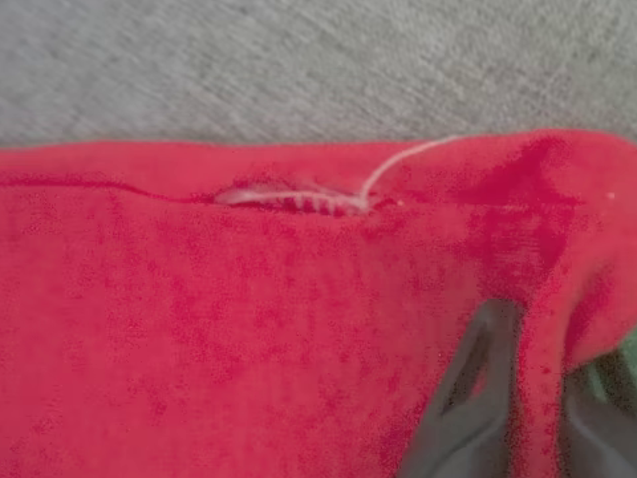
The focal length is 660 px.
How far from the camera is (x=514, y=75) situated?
0.100 metres

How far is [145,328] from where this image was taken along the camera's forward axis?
0.116m

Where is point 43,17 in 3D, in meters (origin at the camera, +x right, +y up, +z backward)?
(-0.045, 0.038, -0.128)

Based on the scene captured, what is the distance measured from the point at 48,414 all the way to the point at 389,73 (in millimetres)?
75

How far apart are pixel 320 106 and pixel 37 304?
5.4cm

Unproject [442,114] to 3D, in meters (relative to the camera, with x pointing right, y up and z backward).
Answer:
(0.019, 0.020, -0.103)

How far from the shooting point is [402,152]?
103 millimetres

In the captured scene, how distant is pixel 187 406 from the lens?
11.2 cm

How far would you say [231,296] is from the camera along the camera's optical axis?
0.112 metres

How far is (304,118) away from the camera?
0.110 metres

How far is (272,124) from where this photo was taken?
11.2 cm

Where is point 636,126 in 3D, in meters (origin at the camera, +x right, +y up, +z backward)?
(0.048, 0.017, -0.093)

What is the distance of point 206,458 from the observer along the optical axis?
0.110 metres

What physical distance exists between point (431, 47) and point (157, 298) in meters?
0.059

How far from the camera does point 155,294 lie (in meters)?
0.116

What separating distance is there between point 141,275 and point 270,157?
0.028 metres

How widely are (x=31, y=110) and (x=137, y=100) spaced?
19mm

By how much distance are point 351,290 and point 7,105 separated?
0.223 ft
